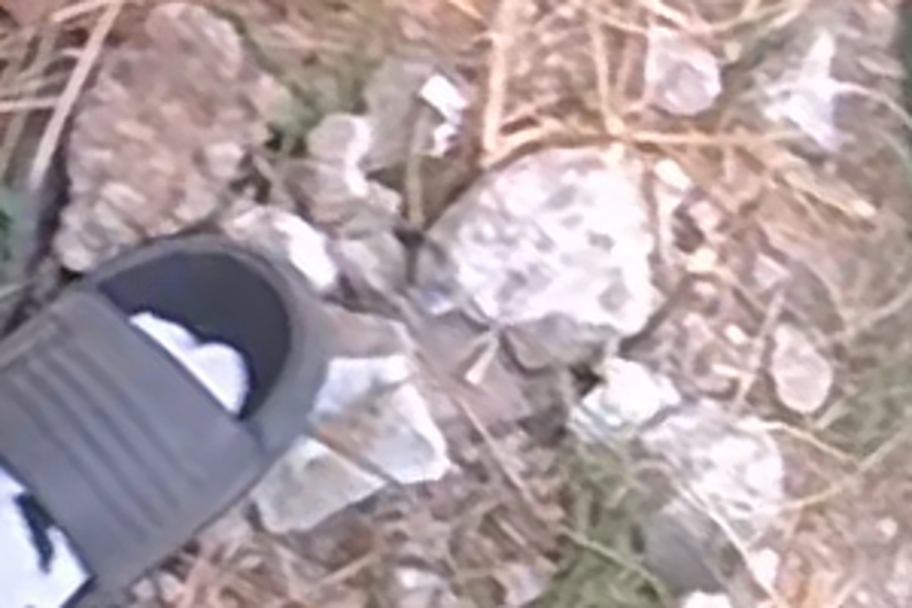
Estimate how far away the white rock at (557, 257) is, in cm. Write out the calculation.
Endpoints: (424, 253), (656, 253)
Actual size ≈ 8.9 cm
Size in the image = 656 - 424 = 232 px
Focal length ≈ 1830 px
Distance from the camera = focal length × actual size / size in the image = 1830 × 8.9 / 232 = 70.2 cm
